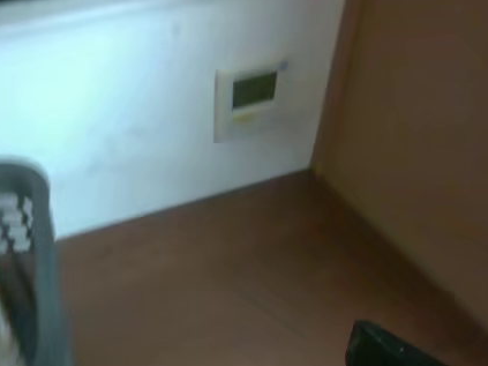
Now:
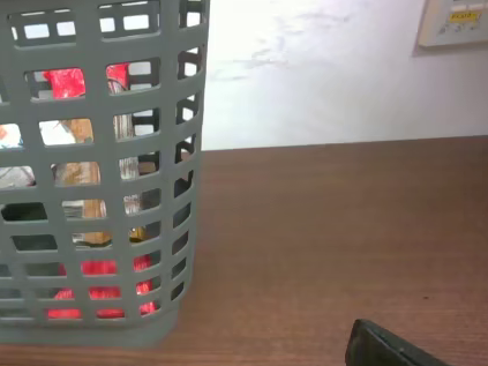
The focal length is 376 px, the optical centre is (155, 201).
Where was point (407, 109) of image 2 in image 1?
[217, 174]
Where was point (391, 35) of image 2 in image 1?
[196, 133]
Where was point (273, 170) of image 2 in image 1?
[124, 250]
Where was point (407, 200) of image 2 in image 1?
[216, 271]
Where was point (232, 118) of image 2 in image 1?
[84, 205]
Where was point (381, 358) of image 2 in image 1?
on the gripper
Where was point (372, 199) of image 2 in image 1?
[193, 274]
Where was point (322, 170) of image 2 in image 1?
[160, 244]
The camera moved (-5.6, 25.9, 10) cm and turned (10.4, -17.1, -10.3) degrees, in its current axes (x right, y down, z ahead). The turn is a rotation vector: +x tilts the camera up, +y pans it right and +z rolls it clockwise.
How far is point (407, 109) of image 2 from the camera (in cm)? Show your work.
Same point in image 1: (217, 174)
Lens distortion: small
With the camera's turn undone = (217, 174) rotated by (-10.4, 17.1, 10.3) degrees = (341, 267)
Disparity in y = 267 - 109 = 158 px
Pixels from centre = 267 - 201 = 66 px
Depth = (focal length × move down - pixels from centre × move ahead) / disparity = (376 × 25.9 - 66 × 10) / 158 = (9738.4 - 660) / 158 = 9078.4 / 158 = 57.5 cm
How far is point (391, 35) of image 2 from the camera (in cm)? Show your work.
Same point in image 1: (196, 133)
Lens distortion: small
With the camera's turn undone = (196, 133) rotated by (-10.4, 17.1, 10.3) degrees = (322, 219)
Disparity in y = 219 - 35 = 184 px
Pixels from centre = 219 - 201 = 18 px
Depth = (focal length × move down - pixels from centre × move ahead) / disparity = (376 × 25.9 - 18 × 10) / 184 = (9738.4 - 180) / 184 = 9558.4 / 184 = 51.9 cm
